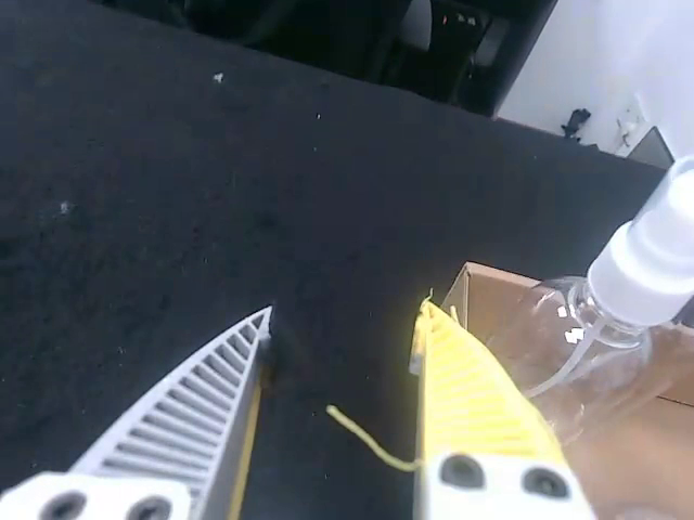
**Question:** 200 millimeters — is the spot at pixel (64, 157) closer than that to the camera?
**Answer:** no

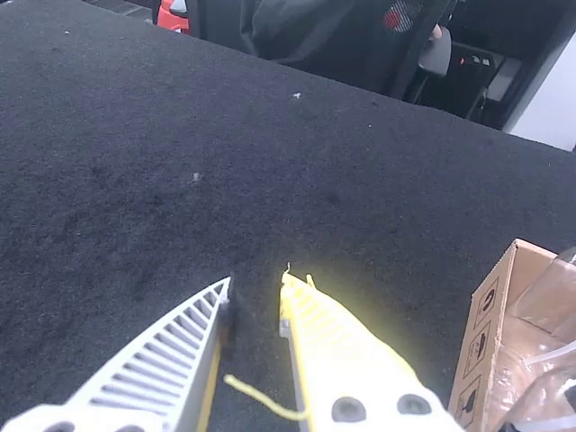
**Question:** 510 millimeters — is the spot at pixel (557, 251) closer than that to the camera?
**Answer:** yes

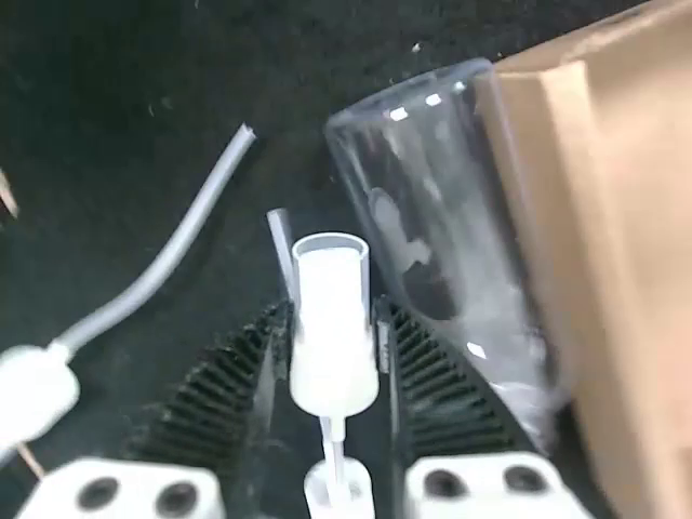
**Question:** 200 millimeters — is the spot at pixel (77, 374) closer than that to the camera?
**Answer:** yes

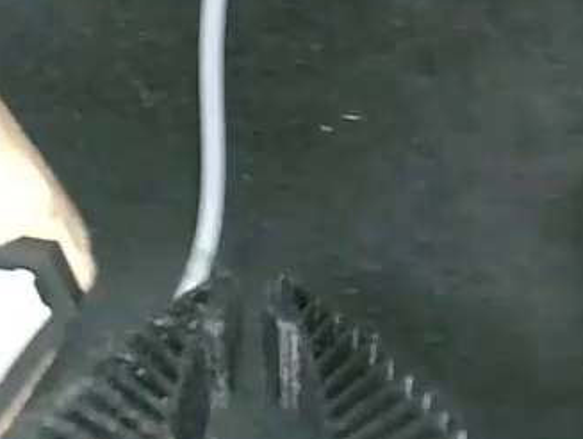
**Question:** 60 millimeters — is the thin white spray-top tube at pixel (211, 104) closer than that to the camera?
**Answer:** no

